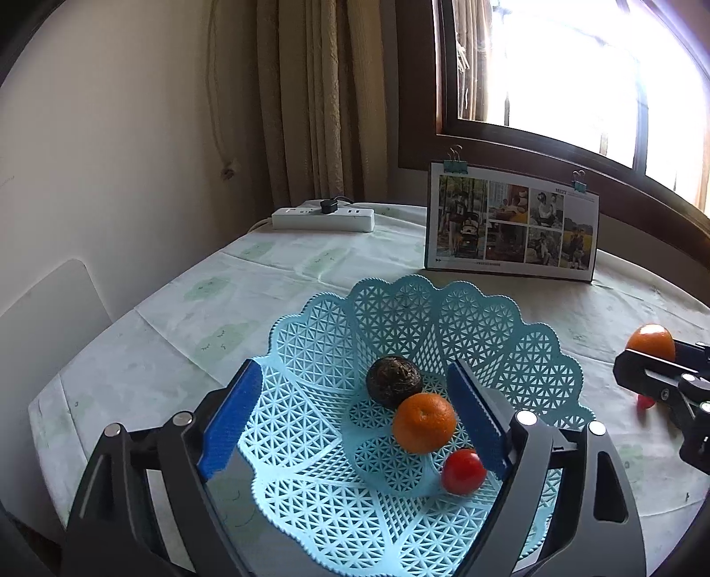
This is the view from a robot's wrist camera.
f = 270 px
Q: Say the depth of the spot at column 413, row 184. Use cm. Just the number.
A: 78.4
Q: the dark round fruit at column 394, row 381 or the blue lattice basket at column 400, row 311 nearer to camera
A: dark round fruit
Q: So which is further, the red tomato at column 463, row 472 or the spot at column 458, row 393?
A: red tomato at column 463, row 472
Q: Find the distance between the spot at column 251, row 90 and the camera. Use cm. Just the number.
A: 62.3
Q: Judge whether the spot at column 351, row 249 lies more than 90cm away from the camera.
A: no
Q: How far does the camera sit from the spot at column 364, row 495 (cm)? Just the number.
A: 12.8
